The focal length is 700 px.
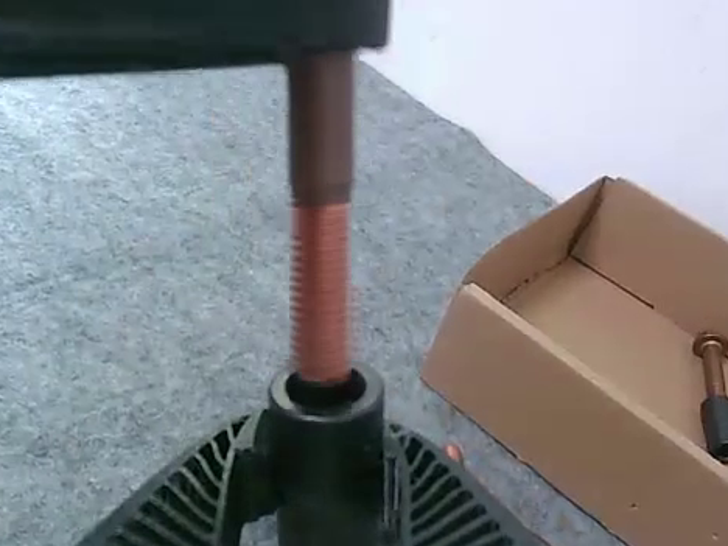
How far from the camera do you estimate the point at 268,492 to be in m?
0.12

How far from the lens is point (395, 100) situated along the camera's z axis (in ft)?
1.91

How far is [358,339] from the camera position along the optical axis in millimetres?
371

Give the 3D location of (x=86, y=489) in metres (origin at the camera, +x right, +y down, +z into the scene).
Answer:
(-0.109, 0.085, 0.272)

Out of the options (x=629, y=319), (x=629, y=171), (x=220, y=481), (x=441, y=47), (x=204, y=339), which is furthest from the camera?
(x=441, y=47)

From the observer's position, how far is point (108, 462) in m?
0.28

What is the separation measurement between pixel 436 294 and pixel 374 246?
1.97 inches

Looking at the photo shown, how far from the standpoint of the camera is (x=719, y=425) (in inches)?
14.62

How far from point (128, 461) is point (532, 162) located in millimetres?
380

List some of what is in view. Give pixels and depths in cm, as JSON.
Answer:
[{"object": "sleeve", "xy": [322, 483], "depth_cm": 11.9}]

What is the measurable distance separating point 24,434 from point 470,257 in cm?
27.7

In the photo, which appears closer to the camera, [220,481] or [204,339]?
[220,481]

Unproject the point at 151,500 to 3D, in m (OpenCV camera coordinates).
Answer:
(-0.030, 0.032, 0.099)

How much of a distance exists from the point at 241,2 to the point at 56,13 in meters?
0.03

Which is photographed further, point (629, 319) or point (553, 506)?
point (629, 319)

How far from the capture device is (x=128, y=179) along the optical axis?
1.369ft

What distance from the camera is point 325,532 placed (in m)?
0.12

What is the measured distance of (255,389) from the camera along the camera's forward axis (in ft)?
1.08
